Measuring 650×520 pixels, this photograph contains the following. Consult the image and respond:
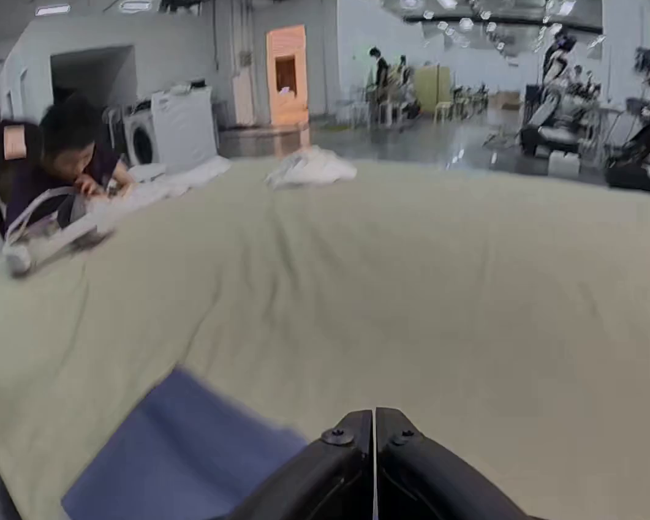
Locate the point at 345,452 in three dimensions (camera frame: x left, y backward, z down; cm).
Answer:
(-0.4, -7.7, 4.7)

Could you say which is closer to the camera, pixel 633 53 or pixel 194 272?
pixel 194 272

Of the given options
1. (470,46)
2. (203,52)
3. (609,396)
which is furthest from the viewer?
(203,52)

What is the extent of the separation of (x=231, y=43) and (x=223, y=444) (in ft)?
26.65

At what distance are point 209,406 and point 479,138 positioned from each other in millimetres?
5126

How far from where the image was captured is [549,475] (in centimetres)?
17.9

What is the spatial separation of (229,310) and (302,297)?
9.1 centimetres

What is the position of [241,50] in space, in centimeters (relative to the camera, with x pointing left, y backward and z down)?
(198.4, -672.0, -455.8)

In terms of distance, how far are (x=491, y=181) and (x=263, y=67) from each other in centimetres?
763.7

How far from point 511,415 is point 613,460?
3.73 inches

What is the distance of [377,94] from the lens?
20.173ft

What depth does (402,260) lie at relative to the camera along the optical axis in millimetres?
489

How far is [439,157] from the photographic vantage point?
3.58m

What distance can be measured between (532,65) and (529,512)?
7.27m

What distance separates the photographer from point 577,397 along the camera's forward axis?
0.23m

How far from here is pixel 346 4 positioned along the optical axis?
5774 millimetres

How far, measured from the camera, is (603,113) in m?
2.83

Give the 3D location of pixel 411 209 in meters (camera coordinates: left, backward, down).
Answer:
(-0.171, -0.674, -0.102)

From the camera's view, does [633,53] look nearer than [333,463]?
No

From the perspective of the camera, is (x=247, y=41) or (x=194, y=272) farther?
(x=247, y=41)

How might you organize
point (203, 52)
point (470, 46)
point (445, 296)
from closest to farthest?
point (445, 296)
point (470, 46)
point (203, 52)

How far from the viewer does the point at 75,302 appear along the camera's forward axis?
45.6 cm

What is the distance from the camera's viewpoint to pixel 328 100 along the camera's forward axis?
263.63 inches
